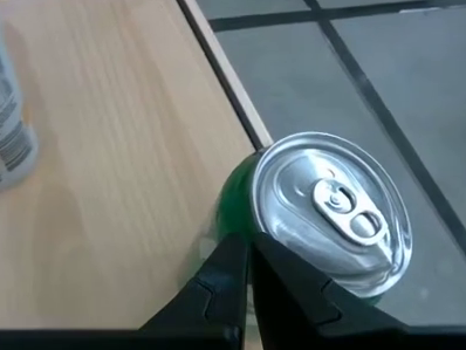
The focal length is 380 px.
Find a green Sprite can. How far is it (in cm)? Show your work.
Position in the image: (309, 193)
Edge pixels: (234, 170), (411, 243)
Span in pixels = sqrt((411 - 234)**2 + (243 - 170)**2) = 191 px
Physical span ~ 6.1 cm
Depth = focal length * physical span / span in pixels = 380 * 6.1 / 191 = 12.1 cm
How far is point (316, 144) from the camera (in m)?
0.12
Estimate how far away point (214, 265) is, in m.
0.08
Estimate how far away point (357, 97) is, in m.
1.53
